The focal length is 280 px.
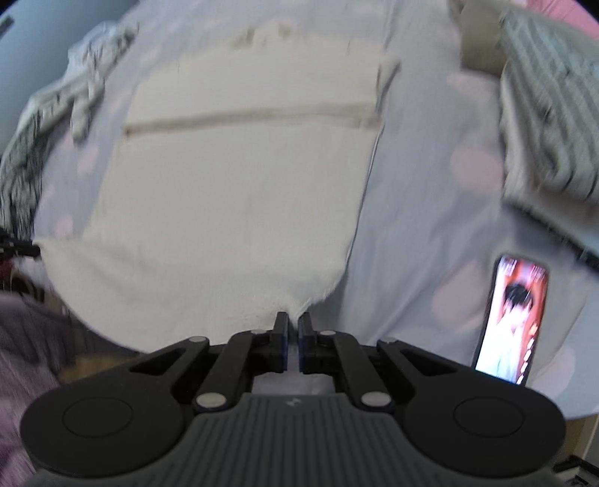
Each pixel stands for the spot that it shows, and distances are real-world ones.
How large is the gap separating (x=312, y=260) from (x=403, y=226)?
0.100 metres

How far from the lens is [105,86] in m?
0.503

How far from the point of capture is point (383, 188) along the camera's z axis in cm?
28.3

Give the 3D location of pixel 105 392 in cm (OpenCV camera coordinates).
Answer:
(-4.6, 3.4, 5.0)

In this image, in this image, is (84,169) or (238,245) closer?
(238,245)

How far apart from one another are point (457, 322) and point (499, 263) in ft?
0.251

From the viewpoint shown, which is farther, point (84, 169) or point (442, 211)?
point (84, 169)

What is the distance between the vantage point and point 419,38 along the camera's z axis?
332mm

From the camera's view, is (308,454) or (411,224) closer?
(308,454)

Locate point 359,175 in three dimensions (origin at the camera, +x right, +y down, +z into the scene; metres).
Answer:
(0.070, -0.084, 0.292)

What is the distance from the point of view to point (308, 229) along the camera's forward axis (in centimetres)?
28.8

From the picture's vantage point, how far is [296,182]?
0.305 metres

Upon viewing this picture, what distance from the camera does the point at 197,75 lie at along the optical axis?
40.3 cm

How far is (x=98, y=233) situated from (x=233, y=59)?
368 millimetres

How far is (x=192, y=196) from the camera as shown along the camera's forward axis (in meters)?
0.332

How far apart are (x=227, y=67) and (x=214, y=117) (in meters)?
0.121

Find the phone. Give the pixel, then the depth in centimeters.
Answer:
(513, 318), 21.6 centimeters

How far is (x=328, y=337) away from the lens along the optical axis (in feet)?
0.323
